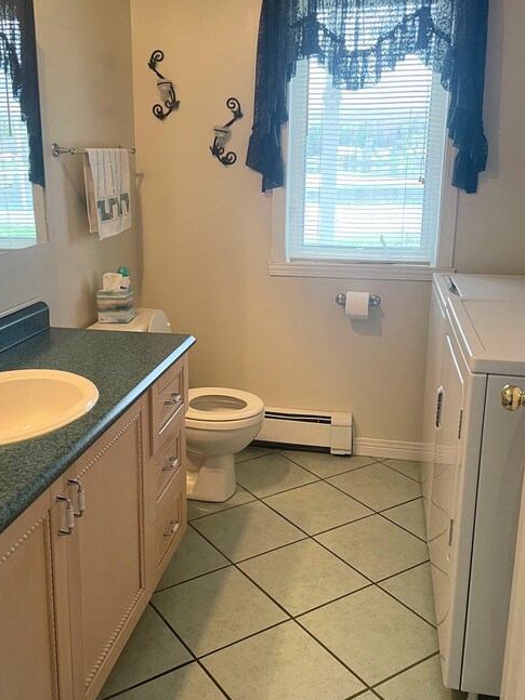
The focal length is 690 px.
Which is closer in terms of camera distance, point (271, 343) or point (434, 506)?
point (434, 506)

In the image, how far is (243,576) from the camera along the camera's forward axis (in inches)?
96.5

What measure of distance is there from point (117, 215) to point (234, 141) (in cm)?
72

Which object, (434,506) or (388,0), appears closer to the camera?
(434,506)

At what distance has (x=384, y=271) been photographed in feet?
10.5

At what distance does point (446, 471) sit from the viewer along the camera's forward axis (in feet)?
6.93

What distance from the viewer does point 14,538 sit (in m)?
1.28

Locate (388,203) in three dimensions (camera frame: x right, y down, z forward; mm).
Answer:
(575, -672, 3154)

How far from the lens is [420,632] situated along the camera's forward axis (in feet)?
7.25

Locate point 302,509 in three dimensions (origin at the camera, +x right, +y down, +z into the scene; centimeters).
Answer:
(17, 67, 292)

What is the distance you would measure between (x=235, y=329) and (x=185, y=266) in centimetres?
40

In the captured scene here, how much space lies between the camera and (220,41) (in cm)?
306

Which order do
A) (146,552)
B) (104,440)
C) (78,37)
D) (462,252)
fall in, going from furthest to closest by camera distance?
(462,252) > (78,37) > (146,552) > (104,440)

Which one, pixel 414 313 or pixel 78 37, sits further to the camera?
pixel 414 313

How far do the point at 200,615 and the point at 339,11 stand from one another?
2.46 meters

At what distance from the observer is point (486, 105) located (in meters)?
2.93

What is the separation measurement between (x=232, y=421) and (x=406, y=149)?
1.44 m

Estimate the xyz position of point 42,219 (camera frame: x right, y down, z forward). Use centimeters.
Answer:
(-76, -46, 234)

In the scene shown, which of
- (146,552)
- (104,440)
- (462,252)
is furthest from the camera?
(462,252)

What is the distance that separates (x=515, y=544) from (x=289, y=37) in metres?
2.29

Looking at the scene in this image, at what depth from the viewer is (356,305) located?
3.17m

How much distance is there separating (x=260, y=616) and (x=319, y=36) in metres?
2.35

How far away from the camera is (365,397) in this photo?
3373mm
